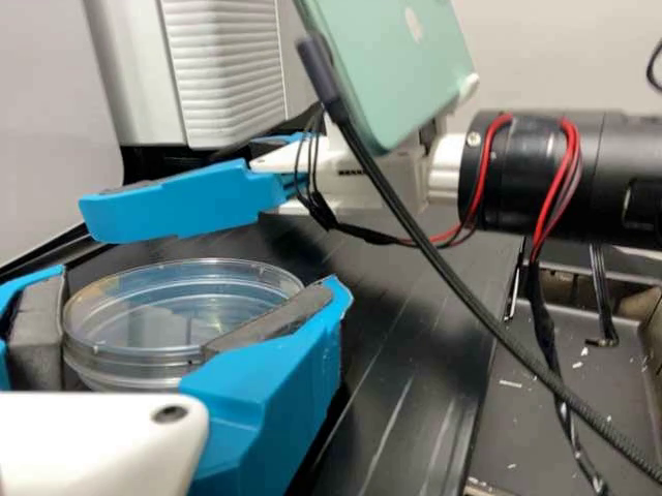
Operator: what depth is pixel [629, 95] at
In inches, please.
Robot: around 23.1 in
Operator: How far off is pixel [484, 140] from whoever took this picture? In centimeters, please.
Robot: around 19.6 cm
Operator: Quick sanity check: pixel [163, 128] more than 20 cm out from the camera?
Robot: yes
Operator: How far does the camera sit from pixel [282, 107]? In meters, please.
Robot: around 0.514 m
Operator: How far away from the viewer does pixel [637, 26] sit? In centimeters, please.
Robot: around 55.0 cm
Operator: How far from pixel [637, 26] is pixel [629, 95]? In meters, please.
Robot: around 0.081 m
